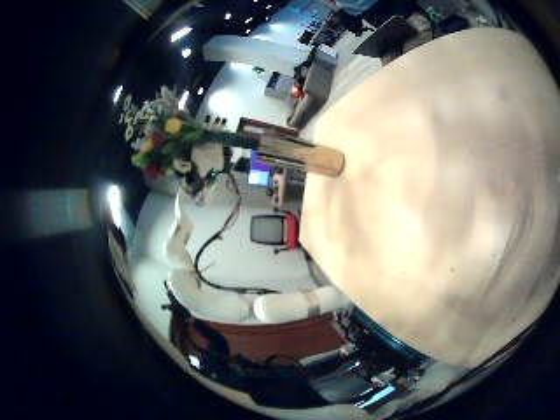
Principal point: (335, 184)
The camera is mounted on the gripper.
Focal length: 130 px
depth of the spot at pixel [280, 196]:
1.35 meters
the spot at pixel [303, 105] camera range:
2.61 meters
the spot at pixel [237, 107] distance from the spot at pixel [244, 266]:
3.89 meters
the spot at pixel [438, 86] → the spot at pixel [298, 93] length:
3.23 meters
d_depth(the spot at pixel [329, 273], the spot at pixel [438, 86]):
0.24 meters
